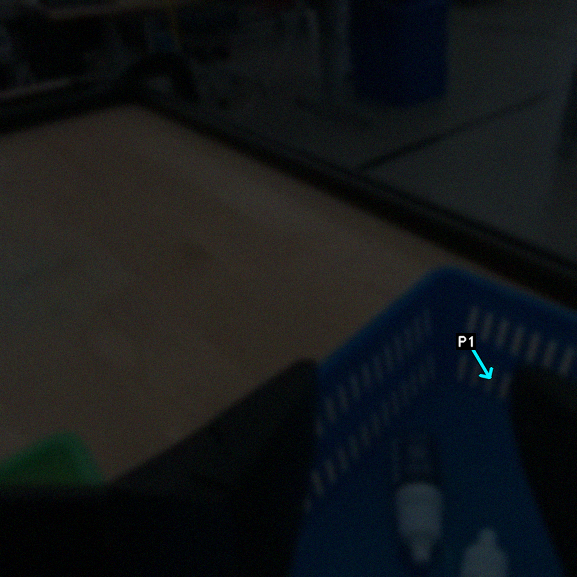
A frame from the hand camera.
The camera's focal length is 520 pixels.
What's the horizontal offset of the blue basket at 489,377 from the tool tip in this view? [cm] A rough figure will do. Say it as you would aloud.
Five centimetres right.

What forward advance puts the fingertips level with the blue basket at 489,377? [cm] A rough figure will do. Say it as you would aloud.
Eleven centimetres.

